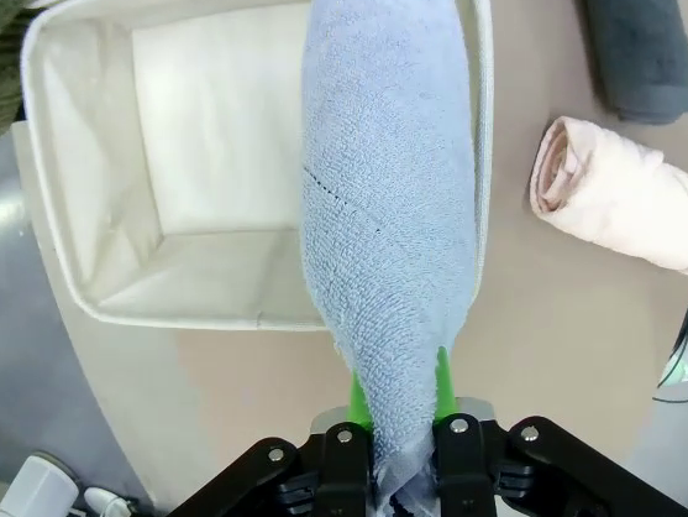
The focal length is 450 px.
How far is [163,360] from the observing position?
1.64 meters

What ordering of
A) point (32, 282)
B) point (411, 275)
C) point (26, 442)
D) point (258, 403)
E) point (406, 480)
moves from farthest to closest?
1. point (26, 442)
2. point (32, 282)
3. point (258, 403)
4. point (411, 275)
5. point (406, 480)

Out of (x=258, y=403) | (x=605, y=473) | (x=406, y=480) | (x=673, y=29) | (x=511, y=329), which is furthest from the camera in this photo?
(x=258, y=403)

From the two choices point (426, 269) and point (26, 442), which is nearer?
point (426, 269)

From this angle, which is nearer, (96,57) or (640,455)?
(96,57)

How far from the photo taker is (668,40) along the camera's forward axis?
0.765ft

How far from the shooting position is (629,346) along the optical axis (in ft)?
1.44

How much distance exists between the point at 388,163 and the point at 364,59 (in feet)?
0.12

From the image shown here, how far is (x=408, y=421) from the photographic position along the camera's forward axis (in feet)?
0.37

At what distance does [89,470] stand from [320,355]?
101.26 inches

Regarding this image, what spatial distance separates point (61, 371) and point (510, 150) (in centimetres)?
217.6

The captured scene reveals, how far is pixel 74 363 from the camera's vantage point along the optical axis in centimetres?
176.4

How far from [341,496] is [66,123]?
30.0cm

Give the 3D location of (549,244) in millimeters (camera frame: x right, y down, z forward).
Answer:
(193, -13, 391)

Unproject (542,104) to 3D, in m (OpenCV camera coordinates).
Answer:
(0.167, -0.129, 0.336)

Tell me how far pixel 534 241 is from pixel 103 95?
392 mm

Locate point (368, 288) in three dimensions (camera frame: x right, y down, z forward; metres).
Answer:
(0.007, 0.009, 0.129)

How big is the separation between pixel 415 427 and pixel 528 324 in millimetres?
362

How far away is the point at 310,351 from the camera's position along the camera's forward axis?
46.1cm

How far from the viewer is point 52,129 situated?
252mm

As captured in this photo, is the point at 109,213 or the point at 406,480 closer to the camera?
the point at 406,480

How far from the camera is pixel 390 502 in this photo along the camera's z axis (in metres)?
0.11

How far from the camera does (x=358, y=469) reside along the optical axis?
3.66 inches
